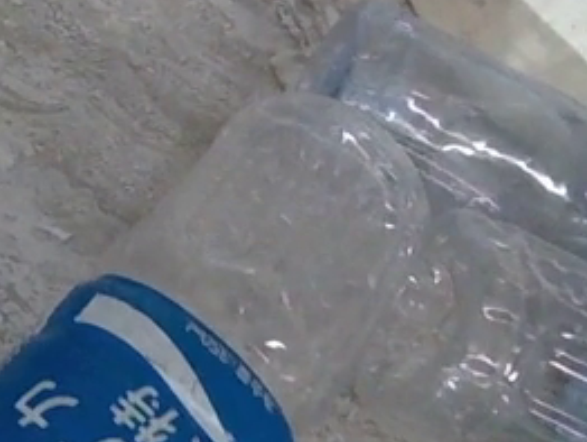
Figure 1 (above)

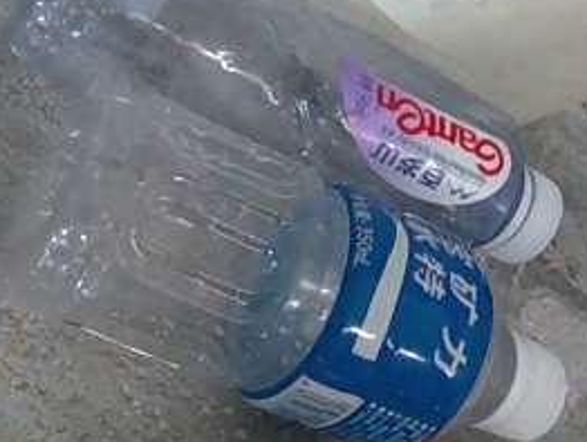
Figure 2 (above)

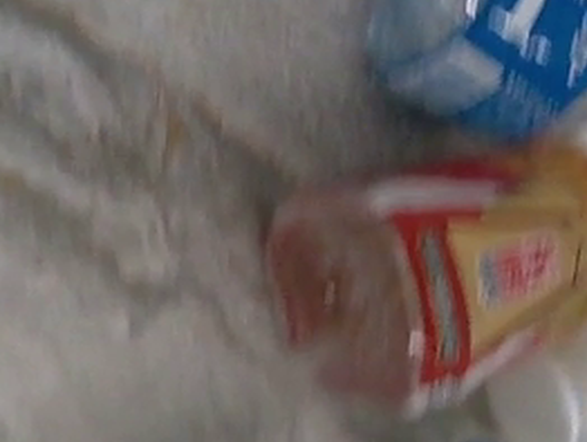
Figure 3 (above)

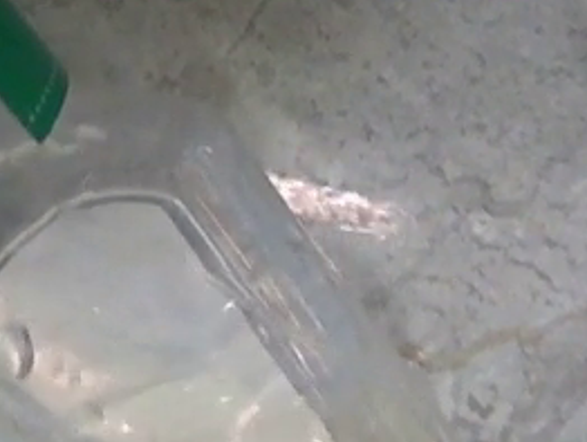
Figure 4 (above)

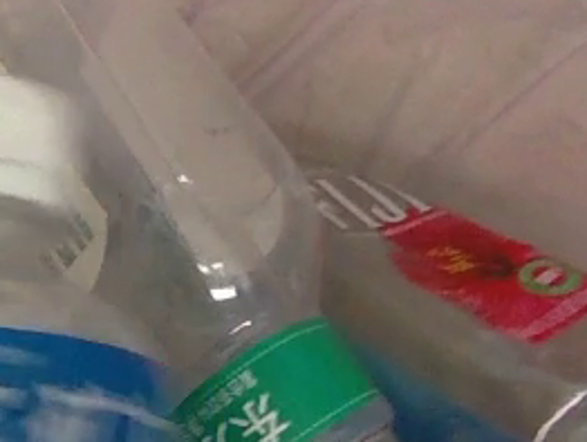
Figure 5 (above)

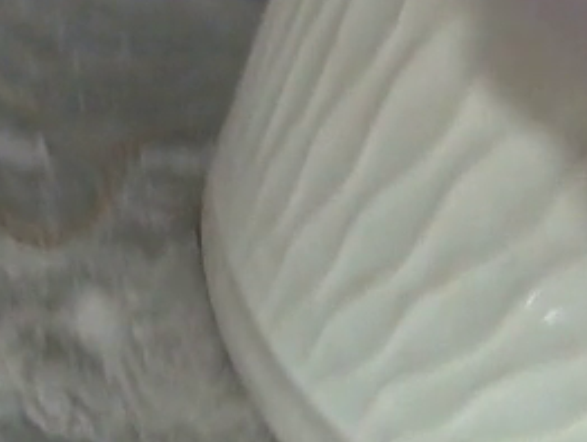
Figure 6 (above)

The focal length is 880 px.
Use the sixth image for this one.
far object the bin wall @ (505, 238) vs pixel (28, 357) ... Pixel (28, 357).
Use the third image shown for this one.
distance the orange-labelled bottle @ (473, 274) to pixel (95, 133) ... 10.4 centimetres.
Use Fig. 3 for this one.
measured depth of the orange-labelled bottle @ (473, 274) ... 22.5 centimetres.
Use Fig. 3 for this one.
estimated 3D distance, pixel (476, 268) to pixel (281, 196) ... 6.5 centimetres.
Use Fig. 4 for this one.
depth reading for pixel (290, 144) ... 11.9 centimetres.
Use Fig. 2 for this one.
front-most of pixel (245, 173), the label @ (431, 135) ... Pixel (245, 173).
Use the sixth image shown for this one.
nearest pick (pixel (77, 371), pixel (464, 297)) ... Pixel (464, 297).
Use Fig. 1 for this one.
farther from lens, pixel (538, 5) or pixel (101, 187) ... Pixel (538, 5).
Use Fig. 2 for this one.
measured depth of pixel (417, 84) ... 26.4 centimetres.
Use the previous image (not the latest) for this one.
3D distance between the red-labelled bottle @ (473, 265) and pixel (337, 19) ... 6.9 centimetres.
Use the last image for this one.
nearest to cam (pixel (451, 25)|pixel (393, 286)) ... Pixel (451, 25).
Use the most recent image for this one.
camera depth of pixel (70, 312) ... 27.7 centimetres.
